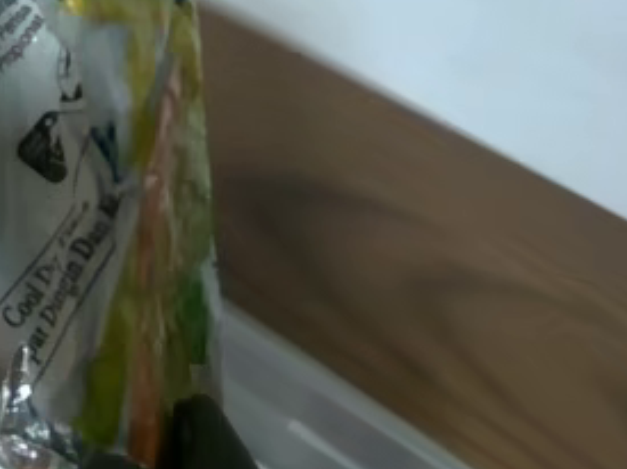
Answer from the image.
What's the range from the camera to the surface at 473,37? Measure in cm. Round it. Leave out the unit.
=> 36
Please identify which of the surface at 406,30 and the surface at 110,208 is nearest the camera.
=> surface at 110,208
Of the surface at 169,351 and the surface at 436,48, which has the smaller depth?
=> surface at 169,351
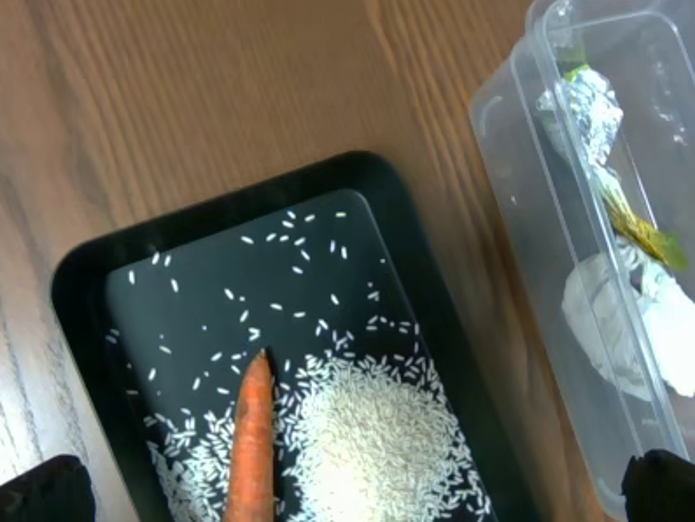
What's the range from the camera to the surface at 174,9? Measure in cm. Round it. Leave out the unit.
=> 33
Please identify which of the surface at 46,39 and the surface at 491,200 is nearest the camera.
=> surface at 46,39
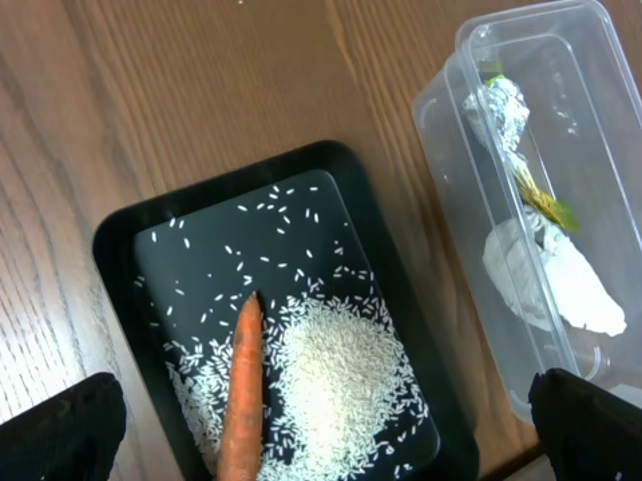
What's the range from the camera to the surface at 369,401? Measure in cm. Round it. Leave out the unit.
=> 33
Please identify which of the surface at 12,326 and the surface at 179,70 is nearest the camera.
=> surface at 12,326
